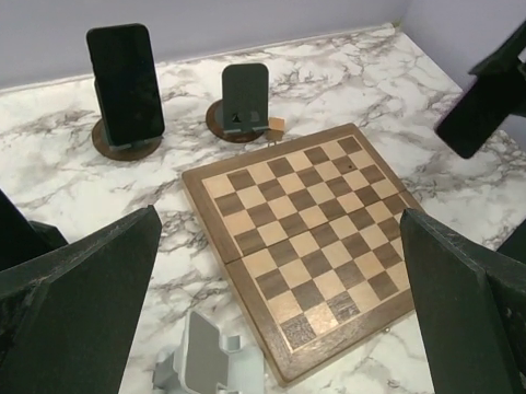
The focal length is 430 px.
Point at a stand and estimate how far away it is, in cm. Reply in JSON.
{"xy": [208, 377], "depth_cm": 36.3}
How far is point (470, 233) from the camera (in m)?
0.633
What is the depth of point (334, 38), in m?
0.880
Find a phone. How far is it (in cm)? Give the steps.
Pixel: (127, 92)
Edges: (115, 26), (136, 143)
Apparent size = √((136 - 115)² + (143 - 26)²) = 119 px
Real size ≈ 14.7 cm
Distance from the camera = focal length × real size / apparent size = 430 × 14.7 / 119 = 53.1 cm
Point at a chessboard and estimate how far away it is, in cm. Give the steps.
Pixel: (300, 215)
Edges: (273, 146), (370, 336)
Apparent size = √((370 - 273)² + (336 - 146)²) = 213 px
Real size ≈ 28.6 cm
Distance from the camera = focal length × real size / apparent size = 430 × 28.6 / 213 = 57.7 cm
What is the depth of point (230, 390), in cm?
42.8
